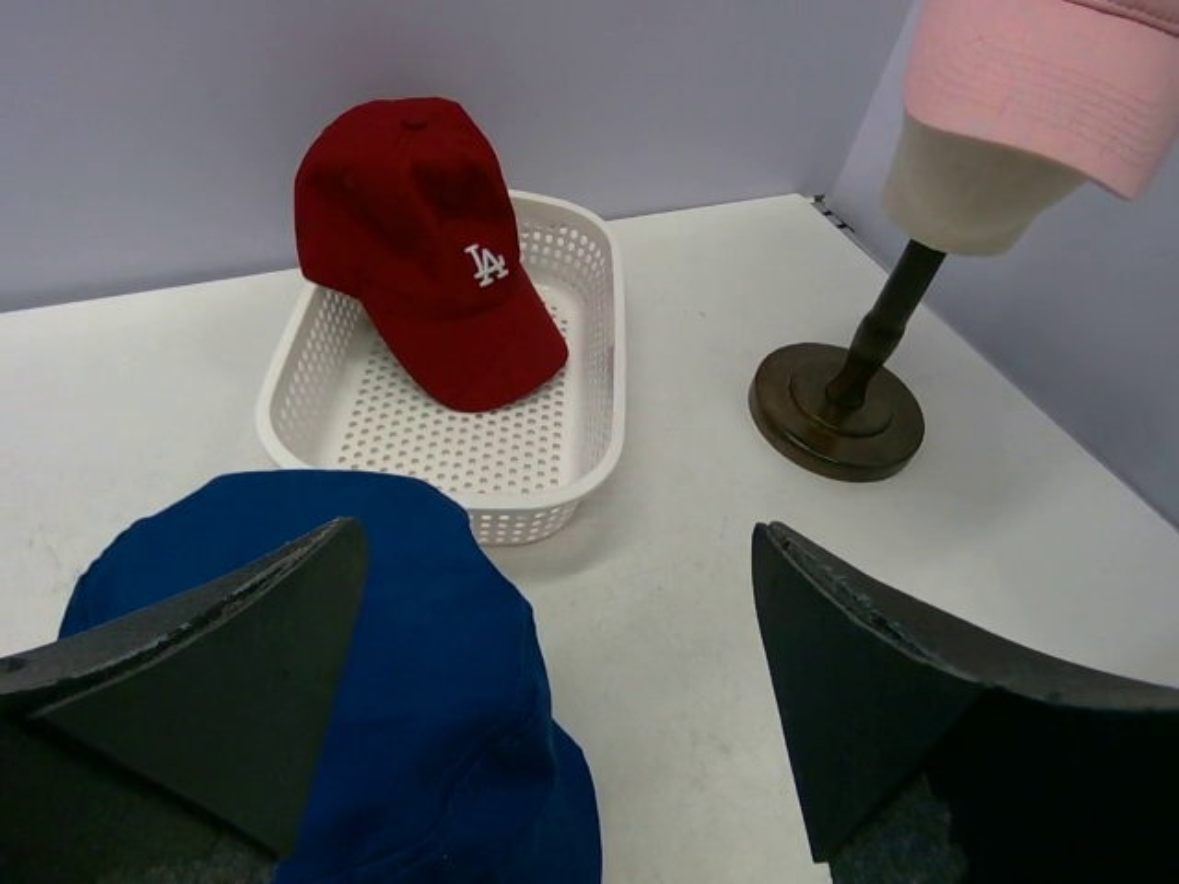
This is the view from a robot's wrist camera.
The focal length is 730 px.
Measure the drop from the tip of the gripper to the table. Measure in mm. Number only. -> 318
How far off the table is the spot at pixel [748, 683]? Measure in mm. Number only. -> 0
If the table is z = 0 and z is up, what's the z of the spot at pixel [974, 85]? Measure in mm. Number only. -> 326
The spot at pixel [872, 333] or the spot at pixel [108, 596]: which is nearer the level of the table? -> spot at pixel [872, 333]
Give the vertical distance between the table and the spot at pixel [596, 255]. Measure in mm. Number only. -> 63
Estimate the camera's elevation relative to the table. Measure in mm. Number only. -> 442
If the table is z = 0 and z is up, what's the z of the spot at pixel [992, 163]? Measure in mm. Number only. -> 285
